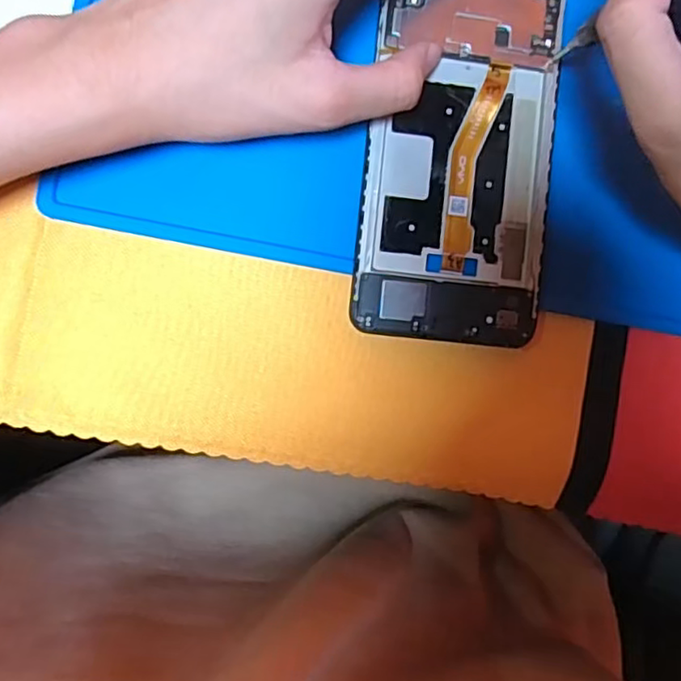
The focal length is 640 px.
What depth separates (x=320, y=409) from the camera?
24.5 centimetres

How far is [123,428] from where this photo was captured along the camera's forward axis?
0.803ft

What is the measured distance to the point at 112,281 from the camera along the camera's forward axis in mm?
240

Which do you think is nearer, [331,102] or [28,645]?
[331,102]

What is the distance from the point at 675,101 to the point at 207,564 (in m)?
0.28

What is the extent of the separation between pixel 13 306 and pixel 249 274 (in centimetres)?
8.4

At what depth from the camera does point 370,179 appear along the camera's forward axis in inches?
9.23

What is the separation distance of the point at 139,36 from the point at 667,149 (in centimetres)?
16.1

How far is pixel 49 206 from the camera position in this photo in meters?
0.24

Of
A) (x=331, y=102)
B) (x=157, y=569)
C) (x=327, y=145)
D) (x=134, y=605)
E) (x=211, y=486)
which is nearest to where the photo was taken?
(x=331, y=102)

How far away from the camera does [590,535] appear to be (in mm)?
533

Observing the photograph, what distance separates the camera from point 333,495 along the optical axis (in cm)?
37.3

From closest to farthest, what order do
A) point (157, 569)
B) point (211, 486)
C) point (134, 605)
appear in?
point (134, 605)
point (157, 569)
point (211, 486)

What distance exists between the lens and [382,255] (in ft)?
0.78

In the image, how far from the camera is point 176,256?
242 mm

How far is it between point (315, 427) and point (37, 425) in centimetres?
10.2

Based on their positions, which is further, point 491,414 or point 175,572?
point 175,572

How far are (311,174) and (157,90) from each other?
0.07m

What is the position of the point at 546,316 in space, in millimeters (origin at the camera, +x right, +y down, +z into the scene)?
(82, -10, 248)

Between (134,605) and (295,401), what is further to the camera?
(134,605)

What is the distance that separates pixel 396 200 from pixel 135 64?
9.8 cm

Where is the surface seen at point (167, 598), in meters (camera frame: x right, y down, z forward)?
(-0.076, 0.114, 0.296)

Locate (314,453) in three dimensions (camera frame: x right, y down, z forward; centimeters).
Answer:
(-1.0, 4.3, 24.9)
